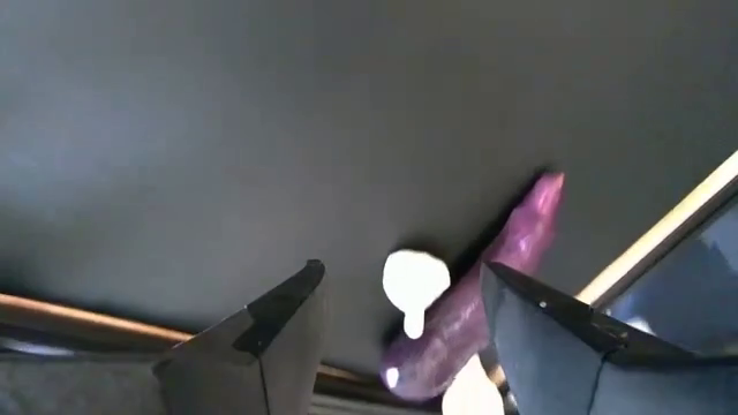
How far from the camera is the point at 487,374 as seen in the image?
30.9cm

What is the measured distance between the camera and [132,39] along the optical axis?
5.40 inches

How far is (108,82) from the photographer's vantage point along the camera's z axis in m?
0.144

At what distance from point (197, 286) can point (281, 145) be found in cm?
10.1

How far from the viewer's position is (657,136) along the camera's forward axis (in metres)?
0.190

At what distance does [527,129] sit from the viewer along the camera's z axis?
7.02 inches

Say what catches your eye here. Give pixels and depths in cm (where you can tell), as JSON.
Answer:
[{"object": "white bulb", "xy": [412, 280], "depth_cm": 20.8}, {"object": "purple vegetable", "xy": [479, 306]}]

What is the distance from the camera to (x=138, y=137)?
158 mm

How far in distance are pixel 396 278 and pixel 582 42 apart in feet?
0.473

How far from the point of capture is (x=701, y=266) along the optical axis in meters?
0.247

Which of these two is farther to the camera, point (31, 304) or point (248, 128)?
point (31, 304)

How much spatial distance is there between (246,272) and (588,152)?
0.634ft

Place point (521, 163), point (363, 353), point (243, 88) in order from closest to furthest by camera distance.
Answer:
1. point (243, 88)
2. point (521, 163)
3. point (363, 353)

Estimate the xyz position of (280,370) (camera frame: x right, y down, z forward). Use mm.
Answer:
(-16, 29, 67)

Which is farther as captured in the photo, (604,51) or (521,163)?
(521,163)

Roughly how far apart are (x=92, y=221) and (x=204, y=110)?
3.30 inches

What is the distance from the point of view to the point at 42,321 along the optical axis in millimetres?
200

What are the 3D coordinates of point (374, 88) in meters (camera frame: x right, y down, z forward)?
(0.001, -0.052, 0.159)
